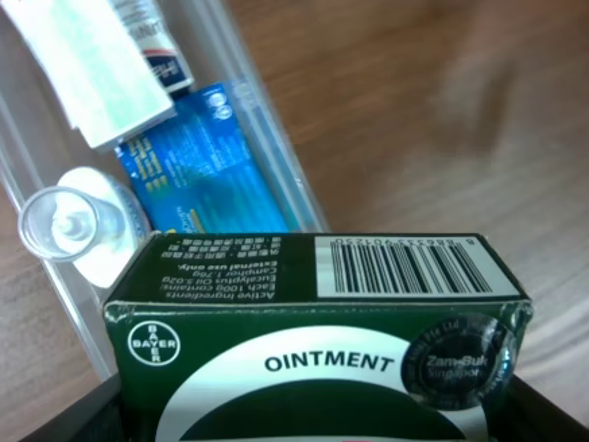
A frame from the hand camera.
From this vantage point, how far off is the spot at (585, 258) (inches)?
About 14.4 inches
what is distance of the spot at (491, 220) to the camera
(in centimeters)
About 35.3 centimeters
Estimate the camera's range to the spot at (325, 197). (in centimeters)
About 33.3 centimeters
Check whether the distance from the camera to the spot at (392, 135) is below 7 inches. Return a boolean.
False
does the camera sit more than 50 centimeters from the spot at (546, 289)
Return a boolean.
False
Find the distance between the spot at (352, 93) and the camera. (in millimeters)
About 340 millimeters
